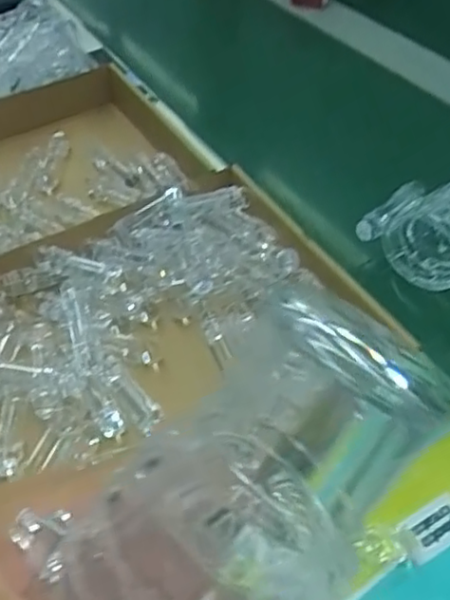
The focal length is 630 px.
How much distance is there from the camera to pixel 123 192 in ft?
2.177

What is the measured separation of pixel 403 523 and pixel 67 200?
434 millimetres

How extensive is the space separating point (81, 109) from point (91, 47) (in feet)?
0.625

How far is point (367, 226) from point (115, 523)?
1.522 ft

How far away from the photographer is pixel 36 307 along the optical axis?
22.19 inches

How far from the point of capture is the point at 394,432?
18.5 centimetres

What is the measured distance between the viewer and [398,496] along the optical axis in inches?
17.59

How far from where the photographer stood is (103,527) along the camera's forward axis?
7.11 inches

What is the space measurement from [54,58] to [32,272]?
0.359 meters

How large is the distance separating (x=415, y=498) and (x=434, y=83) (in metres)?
0.782

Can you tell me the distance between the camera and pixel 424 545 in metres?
0.434

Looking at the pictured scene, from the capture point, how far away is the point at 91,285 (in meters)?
0.565

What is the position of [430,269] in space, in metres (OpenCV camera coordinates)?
(0.184, -0.028, 0.576)

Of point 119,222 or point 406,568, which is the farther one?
point 119,222

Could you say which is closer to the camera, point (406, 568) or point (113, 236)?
point (406, 568)

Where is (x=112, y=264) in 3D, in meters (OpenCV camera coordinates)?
(-0.102, -0.033, 0.567)

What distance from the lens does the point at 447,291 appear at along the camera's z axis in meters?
0.569

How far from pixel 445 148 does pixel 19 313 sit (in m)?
0.604

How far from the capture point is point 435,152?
0.866m

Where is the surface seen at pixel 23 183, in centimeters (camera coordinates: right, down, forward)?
(-22.3, -12.9, 68.6)
